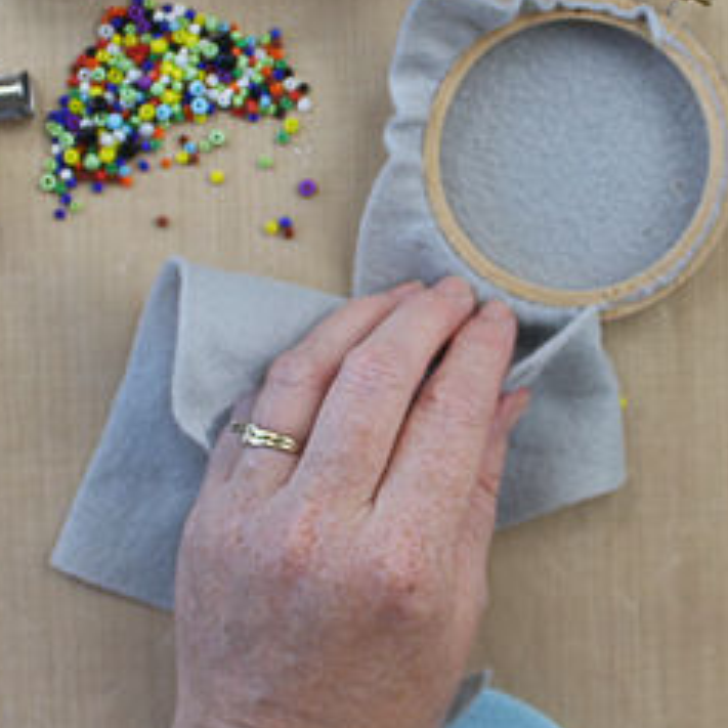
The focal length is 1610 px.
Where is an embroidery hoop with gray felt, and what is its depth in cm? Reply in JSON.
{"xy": [582, 155], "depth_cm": 41.8}
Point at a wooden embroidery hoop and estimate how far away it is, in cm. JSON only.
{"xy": [711, 185], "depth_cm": 40.9}
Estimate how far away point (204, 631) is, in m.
0.38
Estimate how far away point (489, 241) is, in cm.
41.9
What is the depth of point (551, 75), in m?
0.42
